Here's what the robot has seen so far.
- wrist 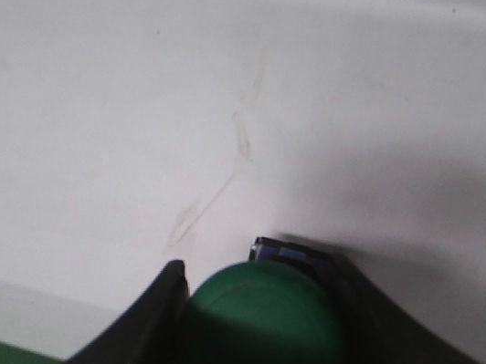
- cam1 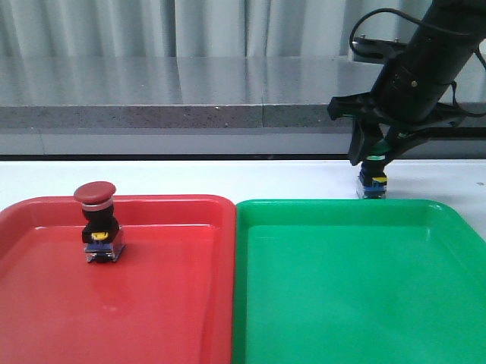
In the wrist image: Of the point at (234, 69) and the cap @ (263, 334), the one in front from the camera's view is the cap @ (263, 334).
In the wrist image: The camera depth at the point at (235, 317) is 9 cm.
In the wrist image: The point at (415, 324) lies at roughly 8 cm from the camera.
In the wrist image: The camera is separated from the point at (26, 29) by 20 cm.
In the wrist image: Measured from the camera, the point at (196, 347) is 9 cm away.
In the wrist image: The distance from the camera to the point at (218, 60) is 19 cm.
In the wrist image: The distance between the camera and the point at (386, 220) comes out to 17 cm.
